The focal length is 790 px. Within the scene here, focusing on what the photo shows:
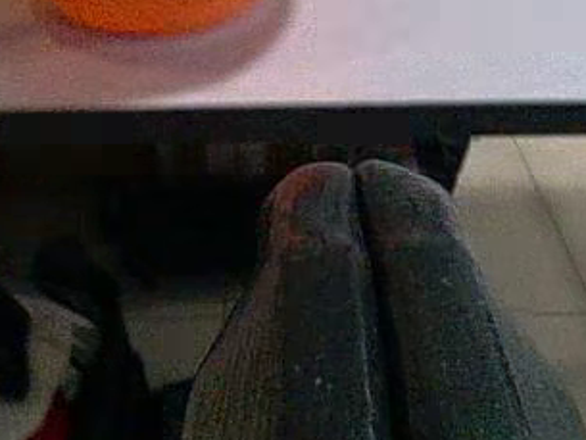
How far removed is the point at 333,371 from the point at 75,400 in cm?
79.3

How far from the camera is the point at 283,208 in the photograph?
85 mm

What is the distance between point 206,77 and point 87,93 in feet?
0.142

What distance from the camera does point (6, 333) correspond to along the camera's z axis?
0.780 metres

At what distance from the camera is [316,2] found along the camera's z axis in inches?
13.48

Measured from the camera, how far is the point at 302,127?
0.279 meters

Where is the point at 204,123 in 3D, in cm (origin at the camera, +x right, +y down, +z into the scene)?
(-3.1, -3.4, 27.7)

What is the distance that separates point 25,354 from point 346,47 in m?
0.588

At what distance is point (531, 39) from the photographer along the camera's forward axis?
320 mm

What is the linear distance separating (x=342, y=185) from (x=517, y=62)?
234 mm

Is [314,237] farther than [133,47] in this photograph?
No

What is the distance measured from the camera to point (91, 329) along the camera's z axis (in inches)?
33.06

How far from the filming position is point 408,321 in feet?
0.218

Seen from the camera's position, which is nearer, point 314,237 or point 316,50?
point 314,237

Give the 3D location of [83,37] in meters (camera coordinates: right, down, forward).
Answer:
(-0.084, -0.073, 0.312)

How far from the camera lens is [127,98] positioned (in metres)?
0.277

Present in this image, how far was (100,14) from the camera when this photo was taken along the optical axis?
0.963ft

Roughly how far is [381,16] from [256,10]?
5.4 centimetres

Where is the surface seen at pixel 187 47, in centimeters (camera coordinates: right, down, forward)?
(-4.2, -6.8, 30.8)

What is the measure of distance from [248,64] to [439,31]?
0.084 m
